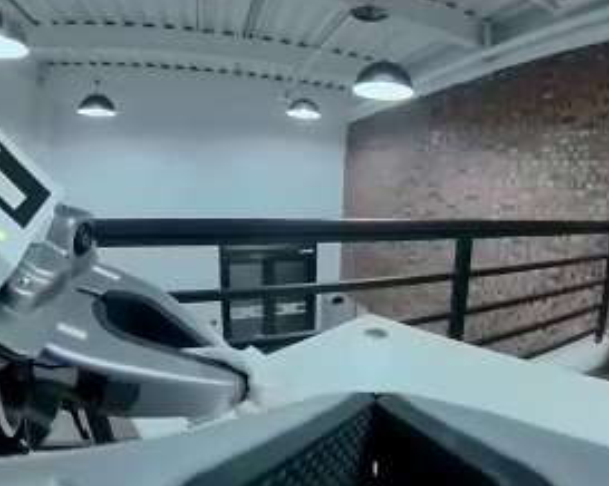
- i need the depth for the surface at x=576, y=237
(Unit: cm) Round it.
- Around 209 cm.
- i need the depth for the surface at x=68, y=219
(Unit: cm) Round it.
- Around 17 cm.
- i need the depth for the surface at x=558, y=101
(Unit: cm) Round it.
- Around 214 cm.
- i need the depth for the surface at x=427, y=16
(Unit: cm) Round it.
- Around 259 cm.
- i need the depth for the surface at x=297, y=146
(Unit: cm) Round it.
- Around 598 cm.
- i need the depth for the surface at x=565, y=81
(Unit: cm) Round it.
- Around 205 cm.
